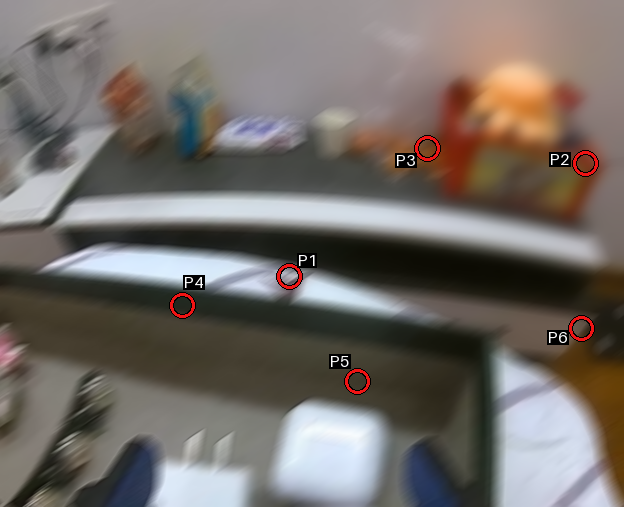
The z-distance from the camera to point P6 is 817 millimeters.
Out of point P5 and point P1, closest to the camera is point P5.
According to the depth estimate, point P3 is 917 millimeters from the camera.
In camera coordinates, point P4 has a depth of 158 millimeters.
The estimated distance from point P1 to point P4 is 86 millimeters.
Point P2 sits 681 millimeters from the camera.
